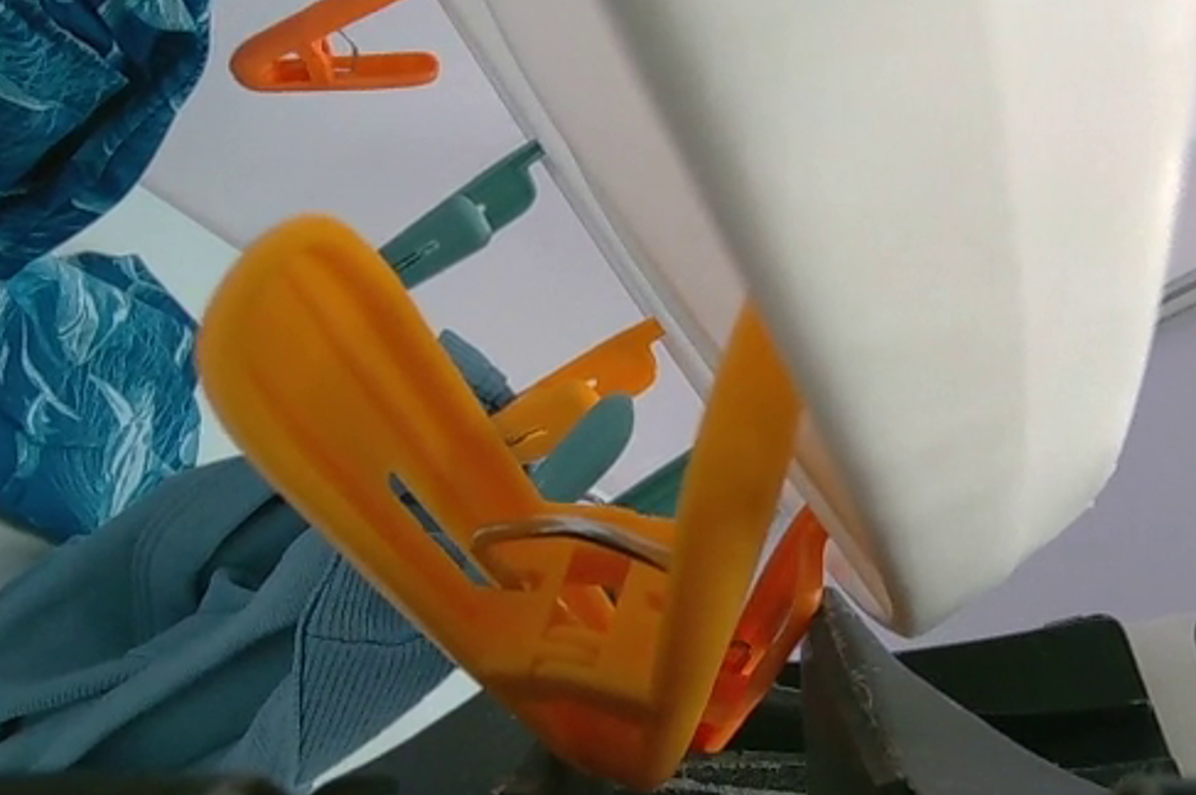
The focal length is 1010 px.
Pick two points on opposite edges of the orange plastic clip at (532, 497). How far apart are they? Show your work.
True span: about 4.3 cm
Endpoints: (211, 396), (754, 567)
Span in the image = sqrt((754 - 211)^2 + (567 - 396)^2) = 569 px
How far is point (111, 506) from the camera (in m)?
0.497
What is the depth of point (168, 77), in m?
0.152
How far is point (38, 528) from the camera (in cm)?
47.3
